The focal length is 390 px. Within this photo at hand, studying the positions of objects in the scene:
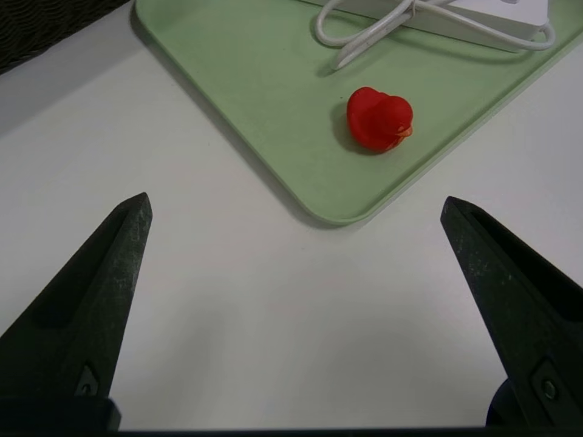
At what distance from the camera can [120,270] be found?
9.3 centimetres

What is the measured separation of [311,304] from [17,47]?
0.291 metres

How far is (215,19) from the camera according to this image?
1.089ft

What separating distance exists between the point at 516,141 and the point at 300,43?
193 millimetres

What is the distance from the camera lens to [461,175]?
0.308 m

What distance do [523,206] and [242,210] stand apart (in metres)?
0.212

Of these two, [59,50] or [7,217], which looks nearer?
[7,217]

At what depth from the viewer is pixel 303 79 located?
321 millimetres

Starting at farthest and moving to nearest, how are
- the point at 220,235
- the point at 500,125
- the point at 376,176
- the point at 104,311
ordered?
1. the point at 500,125
2. the point at 376,176
3. the point at 220,235
4. the point at 104,311

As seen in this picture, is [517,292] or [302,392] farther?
[302,392]

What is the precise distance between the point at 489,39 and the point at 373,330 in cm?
25.7

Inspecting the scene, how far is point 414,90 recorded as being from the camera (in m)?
0.326

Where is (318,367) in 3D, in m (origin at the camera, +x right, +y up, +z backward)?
(0.017, -0.098, -0.257)

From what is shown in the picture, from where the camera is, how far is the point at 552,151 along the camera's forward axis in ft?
1.055

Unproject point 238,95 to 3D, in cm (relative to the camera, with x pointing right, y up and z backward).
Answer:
(-4.2, 9.8, -31.1)

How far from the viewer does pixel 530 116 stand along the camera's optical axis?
0.330 metres

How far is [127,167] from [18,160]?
0.083 metres

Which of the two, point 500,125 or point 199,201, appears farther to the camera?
point 500,125

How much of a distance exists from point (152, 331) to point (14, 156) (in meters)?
0.171

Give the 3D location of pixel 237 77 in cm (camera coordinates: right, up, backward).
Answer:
(-4.4, 11.4, -31.6)

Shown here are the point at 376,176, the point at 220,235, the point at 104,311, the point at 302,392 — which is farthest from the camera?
the point at 376,176

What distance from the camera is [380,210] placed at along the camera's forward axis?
294 mm

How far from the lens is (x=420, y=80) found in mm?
329
